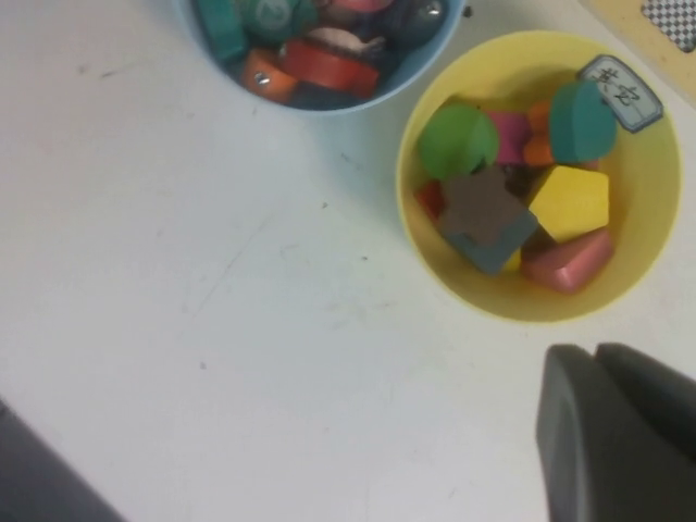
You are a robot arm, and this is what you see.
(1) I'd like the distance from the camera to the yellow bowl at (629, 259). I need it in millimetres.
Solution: I'd say 293 mm.
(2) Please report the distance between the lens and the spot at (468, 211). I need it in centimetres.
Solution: The spot at (468, 211) sits about 29.4 cm away.
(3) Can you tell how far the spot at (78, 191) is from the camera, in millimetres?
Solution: Around 311 mm.
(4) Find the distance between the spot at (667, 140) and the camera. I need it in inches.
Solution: Its depth is about 11.3 in.
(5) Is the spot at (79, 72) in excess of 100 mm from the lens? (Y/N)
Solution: Y
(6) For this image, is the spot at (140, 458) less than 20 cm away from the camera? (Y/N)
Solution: N
